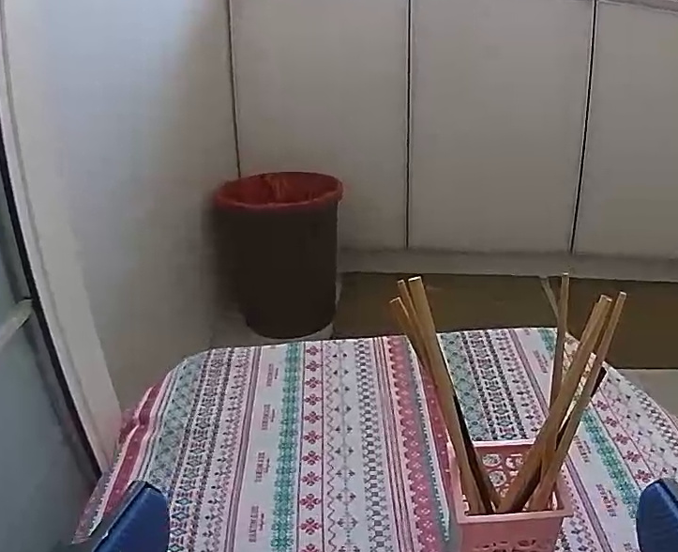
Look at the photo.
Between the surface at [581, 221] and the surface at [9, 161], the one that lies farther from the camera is the surface at [581, 221].
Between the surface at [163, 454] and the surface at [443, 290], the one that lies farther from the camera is the surface at [443, 290].
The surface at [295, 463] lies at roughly 52.5 cm from the camera.
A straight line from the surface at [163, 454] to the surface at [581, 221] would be 111.1 cm long.
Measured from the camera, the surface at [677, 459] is 47.5 cm away.
